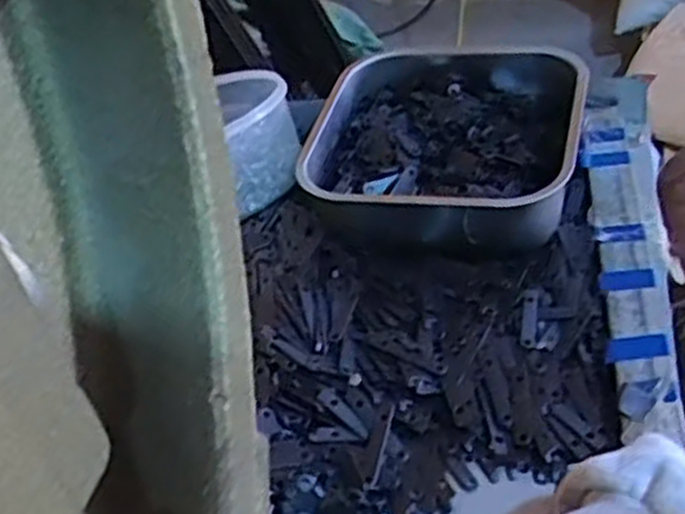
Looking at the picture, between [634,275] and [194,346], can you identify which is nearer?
[194,346]

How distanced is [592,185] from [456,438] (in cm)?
22.8

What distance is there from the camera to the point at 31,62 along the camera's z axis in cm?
16.7

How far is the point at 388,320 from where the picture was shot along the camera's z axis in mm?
524

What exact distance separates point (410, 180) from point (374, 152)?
0.146ft

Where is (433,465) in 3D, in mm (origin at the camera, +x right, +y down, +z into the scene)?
(46, 106, 453)

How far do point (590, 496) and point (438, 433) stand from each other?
0.483ft

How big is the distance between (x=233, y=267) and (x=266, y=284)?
1.243 ft

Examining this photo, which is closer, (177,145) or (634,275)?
(177,145)

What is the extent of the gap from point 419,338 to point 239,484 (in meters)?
0.338

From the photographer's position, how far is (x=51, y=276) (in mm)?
173

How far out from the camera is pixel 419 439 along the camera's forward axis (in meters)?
0.464

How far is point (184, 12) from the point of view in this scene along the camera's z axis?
16.5cm

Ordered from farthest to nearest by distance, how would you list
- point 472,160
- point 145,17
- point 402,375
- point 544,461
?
point 472,160 → point 402,375 → point 544,461 → point 145,17

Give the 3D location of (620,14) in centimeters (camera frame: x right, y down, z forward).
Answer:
(76.5, -66.7, 243.3)

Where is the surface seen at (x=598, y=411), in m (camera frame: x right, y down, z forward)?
(0.133, 0.080, 0.458)

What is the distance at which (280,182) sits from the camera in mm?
651

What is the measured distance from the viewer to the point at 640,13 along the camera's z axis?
2.356 m

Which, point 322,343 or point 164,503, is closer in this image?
point 164,503

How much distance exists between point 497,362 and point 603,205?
0.506 ft

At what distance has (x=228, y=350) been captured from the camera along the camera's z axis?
178mm

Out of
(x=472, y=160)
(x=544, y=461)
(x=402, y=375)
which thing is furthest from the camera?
(x=472, y=160)

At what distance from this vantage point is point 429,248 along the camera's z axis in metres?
0.574
